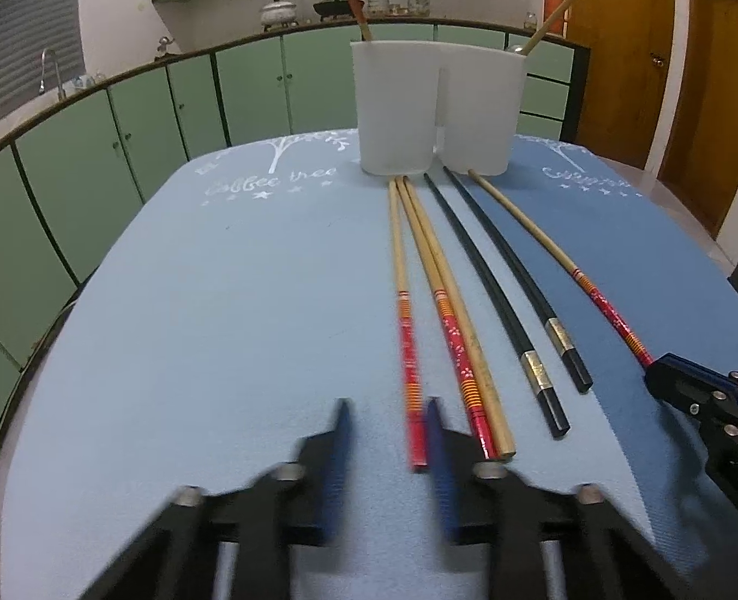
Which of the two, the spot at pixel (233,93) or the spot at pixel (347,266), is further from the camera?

spot at pixel (233,93)

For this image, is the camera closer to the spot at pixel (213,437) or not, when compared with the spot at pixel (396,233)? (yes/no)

yes

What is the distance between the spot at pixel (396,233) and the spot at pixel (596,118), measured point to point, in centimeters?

258.0

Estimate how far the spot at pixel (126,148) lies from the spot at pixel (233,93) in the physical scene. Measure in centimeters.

87.0

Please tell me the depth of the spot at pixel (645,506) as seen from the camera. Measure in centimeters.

7.9

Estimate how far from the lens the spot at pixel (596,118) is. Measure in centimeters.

174.6

